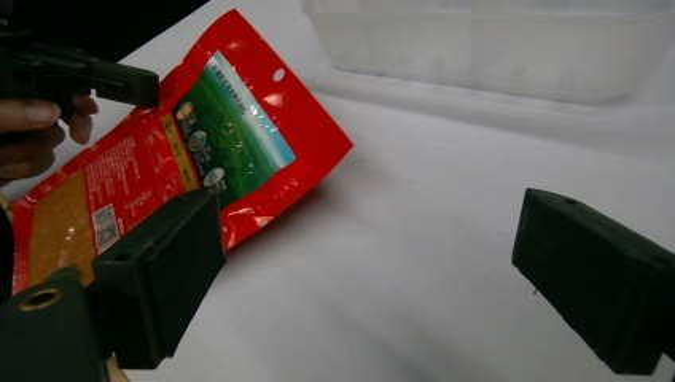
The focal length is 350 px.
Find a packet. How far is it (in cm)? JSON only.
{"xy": [239, 136], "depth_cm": 20.5}
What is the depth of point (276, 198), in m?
0.18
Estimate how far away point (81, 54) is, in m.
0.25
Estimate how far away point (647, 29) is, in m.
0.14
